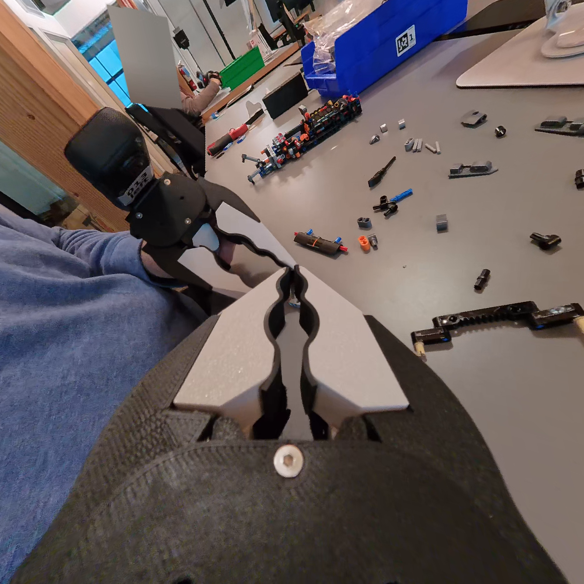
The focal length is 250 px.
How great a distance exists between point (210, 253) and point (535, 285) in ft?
0.80

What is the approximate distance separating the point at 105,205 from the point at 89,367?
66.7 centimetres

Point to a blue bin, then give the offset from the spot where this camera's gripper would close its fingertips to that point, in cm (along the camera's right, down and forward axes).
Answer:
[379, 47], offset (17.0, -46.1, 32.4)

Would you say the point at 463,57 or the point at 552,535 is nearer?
the point at 552,535

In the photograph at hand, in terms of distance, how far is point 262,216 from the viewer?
0.40 m

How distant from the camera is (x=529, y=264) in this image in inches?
6.63

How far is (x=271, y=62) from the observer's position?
5.107ft

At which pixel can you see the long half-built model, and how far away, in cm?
[316, 129], 46.1 cm

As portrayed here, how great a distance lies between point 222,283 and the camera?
224 mm

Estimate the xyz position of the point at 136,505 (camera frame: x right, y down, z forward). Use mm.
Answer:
(-28, 38, 43)

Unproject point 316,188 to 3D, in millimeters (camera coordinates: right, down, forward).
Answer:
(37, -157, 372)

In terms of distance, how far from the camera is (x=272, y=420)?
187 mm

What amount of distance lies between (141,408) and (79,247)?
1.252 feet

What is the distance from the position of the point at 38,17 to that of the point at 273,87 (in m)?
5.31

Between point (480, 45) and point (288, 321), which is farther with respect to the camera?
point (480, 45)

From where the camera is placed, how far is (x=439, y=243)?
0.21 metres

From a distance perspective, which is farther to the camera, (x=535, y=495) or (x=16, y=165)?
(x=16, y=165)

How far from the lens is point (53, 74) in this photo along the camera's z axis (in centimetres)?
53.9

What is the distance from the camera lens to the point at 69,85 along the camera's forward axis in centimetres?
57.1
